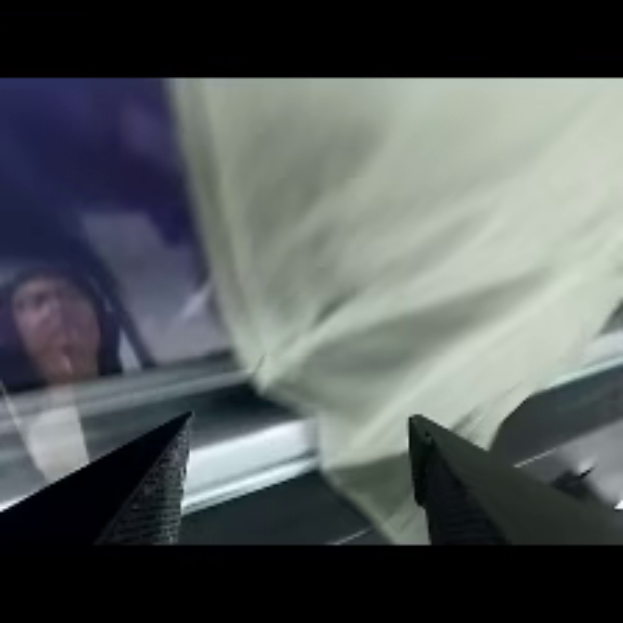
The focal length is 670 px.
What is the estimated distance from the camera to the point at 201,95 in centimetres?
15.3

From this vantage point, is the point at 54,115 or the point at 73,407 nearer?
the point at 54,115

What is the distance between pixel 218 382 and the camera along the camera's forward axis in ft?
0.769

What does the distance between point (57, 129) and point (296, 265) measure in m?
0.092

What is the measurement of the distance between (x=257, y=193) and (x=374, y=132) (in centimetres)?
3.9

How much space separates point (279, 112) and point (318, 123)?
1.4 cm

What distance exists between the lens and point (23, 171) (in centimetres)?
14.2

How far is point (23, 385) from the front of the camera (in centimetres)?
18.6

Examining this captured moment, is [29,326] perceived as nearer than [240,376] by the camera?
Yes

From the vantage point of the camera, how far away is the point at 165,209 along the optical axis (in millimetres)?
170

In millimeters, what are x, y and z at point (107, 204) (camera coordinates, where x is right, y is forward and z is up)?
(-44, 159, 28)

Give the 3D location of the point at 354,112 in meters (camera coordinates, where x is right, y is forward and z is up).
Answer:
(0.017, 0.183, 0.057)

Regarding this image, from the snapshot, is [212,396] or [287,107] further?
[212,396]

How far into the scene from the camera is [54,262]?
16.3 cm

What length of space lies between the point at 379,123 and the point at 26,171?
0.098 meters

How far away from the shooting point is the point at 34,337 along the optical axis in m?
0.176

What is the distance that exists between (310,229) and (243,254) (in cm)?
2.3

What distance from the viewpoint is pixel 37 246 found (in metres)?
0.157

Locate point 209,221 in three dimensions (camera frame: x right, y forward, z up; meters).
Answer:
(-0.022, 0.181, 0.028)

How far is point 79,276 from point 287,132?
0.215ft

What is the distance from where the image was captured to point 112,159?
15.2 cm
